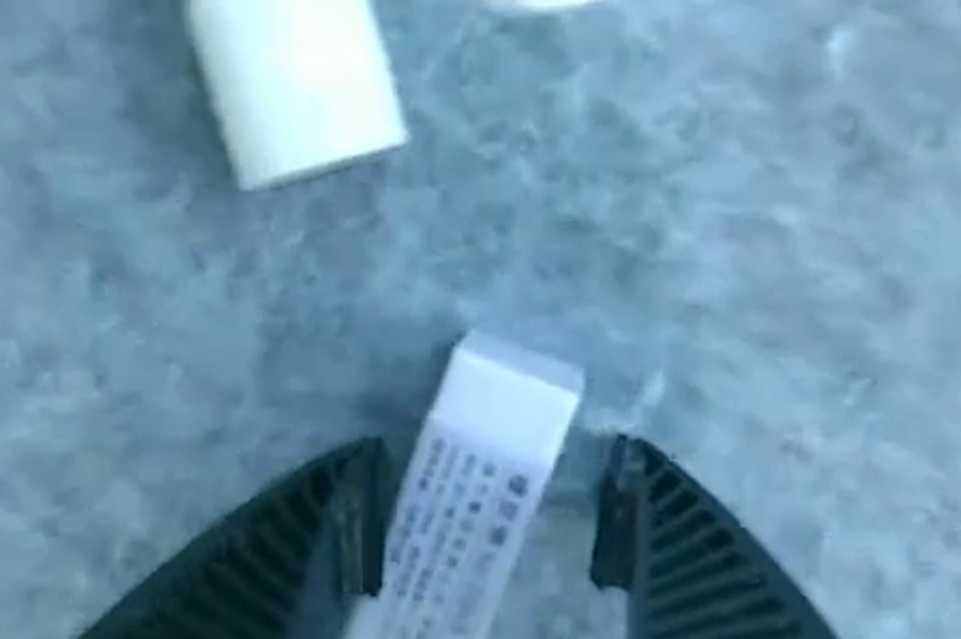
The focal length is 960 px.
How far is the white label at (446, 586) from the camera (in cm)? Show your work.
Physical size ≈ 1.4 cm
Edges: (385, 563), (499, 607)
Size in the image = sqrt((499 - 385)^2 + (607 - 563)^2) = 122 px
Distance = focal length * physical size / size in the image = 960 * 1.4 / 122 = 11.0 cm
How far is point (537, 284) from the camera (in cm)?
12.1
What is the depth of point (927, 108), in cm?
11.4
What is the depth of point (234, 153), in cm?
11.1
